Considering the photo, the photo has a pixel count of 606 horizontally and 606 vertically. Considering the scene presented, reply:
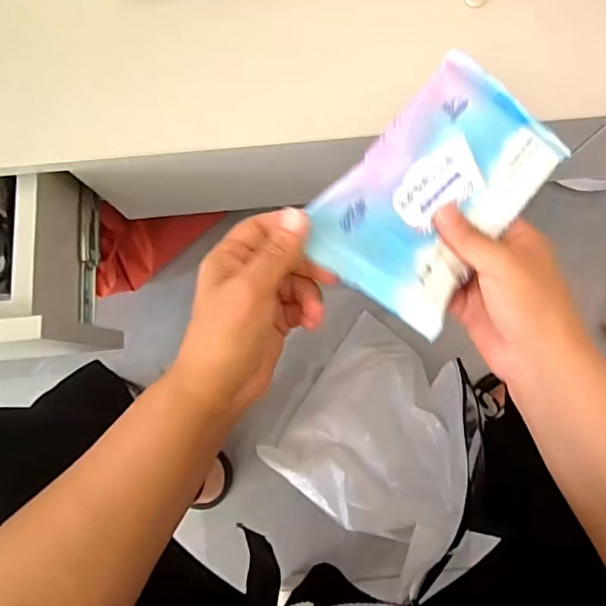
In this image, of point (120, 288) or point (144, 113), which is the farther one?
point (120, 288)

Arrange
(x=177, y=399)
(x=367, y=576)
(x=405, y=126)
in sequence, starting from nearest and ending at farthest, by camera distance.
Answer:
(x=177, y=399), (x=405, y=126), (x=367, y=576)

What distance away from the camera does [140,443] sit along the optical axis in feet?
1.000

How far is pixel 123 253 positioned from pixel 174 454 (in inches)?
19.63

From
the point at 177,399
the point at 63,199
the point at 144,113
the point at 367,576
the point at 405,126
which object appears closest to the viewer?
the point at 177,399

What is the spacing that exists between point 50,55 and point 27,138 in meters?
0.089

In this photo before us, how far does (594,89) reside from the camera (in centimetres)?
48.3

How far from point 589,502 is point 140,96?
548 mm

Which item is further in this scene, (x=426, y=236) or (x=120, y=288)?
(x=120, y=288)

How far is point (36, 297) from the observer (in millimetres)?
466

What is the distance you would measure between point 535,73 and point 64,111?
1.593 feet

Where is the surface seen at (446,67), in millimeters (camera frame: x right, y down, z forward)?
(103, -169, 355)

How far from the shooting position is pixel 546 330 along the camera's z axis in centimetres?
29.7

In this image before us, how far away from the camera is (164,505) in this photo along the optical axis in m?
0.318

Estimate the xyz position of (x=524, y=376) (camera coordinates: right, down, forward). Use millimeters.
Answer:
(131, 42, 313)

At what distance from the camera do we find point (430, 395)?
632mm

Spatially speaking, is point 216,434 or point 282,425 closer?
point 216,434

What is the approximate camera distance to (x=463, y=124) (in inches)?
13.54

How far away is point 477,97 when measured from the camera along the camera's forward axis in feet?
1.138

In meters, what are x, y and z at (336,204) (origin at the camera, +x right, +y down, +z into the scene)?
(0.022, -0.064, 0.335)

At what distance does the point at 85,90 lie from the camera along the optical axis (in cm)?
53.9

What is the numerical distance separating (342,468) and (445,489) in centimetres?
15.3

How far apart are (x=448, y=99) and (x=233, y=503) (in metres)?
0.649
